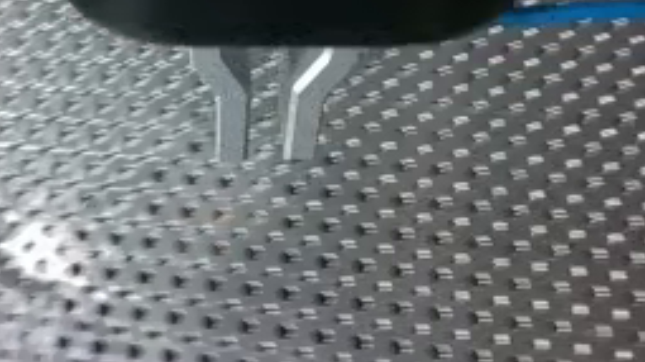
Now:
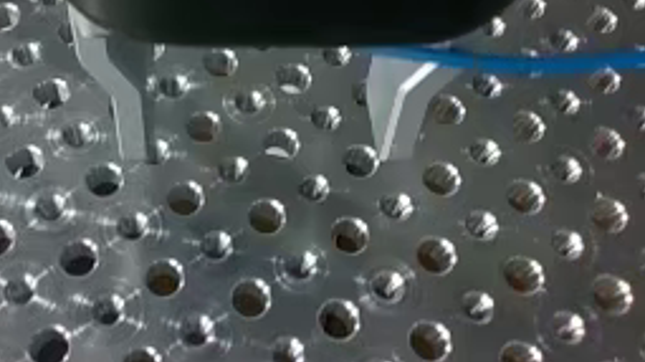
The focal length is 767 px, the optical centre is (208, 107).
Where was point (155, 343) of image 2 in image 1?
out of view
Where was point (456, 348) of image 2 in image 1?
out of view
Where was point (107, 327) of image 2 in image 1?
out of view
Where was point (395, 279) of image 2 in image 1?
out of view
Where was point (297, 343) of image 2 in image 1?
out of view
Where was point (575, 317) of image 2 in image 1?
out of view
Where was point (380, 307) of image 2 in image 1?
out of view
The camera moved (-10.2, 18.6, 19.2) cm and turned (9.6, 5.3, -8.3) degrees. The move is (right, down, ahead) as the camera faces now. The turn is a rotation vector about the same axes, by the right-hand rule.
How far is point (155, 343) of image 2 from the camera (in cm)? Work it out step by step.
Match in image 1: out of view, so can't triangulate
Depth by eye ~ 16.8 cm
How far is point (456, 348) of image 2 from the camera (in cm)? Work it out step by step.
Match in image 1: out of view, so can't triangulate
Depth by eye ~ 16.9 cm
